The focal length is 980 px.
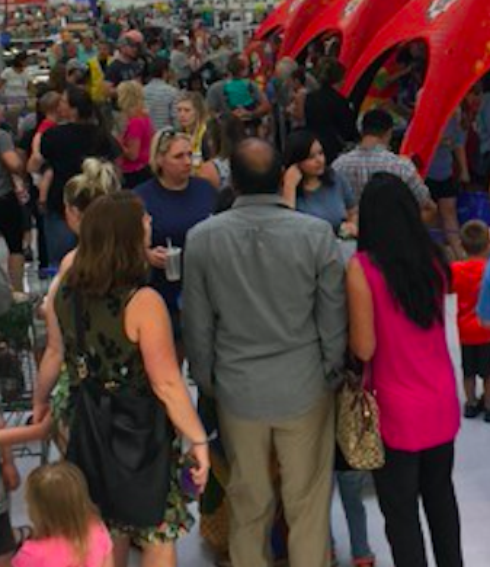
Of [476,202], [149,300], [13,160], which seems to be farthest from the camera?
[476,202]

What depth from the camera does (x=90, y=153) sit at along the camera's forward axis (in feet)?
16.9

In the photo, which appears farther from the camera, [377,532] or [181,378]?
[377,532]

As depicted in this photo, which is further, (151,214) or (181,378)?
(151,214)

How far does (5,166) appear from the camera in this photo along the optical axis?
18.8 ft

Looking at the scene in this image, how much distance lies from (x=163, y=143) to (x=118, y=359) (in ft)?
4.78

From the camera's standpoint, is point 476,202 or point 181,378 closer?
point 181,378

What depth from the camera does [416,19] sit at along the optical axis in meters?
7.20

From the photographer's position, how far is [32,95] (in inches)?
341

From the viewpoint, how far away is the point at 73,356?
8.60 feet

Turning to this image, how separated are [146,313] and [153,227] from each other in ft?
4.25

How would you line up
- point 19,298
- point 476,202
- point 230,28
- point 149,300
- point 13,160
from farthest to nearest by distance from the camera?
1. point 230,28
2. point 476,202
3. point 13,160
4. point 19,298
5. point 149,300

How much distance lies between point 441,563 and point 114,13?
25195mm

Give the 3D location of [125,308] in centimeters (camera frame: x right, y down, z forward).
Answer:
(-30, 6, 247)

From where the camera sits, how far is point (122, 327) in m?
2.48

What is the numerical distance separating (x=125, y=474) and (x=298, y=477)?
0.50m

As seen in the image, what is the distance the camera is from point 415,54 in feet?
28.0

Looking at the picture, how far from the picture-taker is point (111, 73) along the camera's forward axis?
10.8 meters

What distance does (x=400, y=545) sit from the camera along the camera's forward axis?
285 cm

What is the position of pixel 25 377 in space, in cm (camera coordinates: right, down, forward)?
(-81, 34, 372)

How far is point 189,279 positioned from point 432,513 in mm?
1023

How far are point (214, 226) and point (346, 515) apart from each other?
1.20m

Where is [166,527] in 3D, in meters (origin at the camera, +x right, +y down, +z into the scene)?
(-0.21, 0.66, 2.72)
